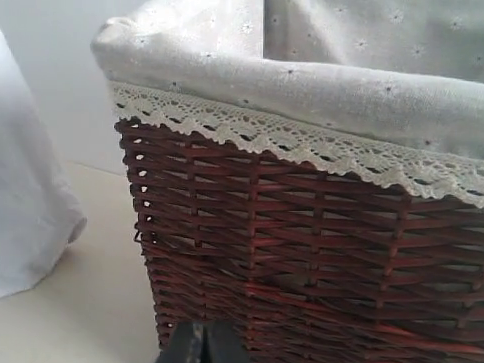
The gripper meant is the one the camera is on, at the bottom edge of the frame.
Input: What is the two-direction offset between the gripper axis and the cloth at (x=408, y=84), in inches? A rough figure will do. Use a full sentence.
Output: To line the gripper up with the cloth at (x=408, y=84) in its own frame, it should move 4 in right and 2 in up.
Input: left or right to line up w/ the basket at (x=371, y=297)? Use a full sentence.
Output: In this image, the basket at (x=371, y=297) sits on the gripper's right.
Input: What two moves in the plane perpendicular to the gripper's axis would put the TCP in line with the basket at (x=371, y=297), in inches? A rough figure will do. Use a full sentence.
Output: The in-plane displacement from the gripper axis to the basket at (x=371, y=297) amounts to 4 in right and 3 in down.
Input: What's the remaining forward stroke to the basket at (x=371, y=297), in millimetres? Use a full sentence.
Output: The axial distance from the jaws to the basket at (x=371, y=297) is 156 mm.
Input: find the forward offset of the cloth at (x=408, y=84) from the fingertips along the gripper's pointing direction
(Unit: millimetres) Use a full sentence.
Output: The gripper's remaining advance to be level with the cloth at (x=408, y=84) is 127 mm.
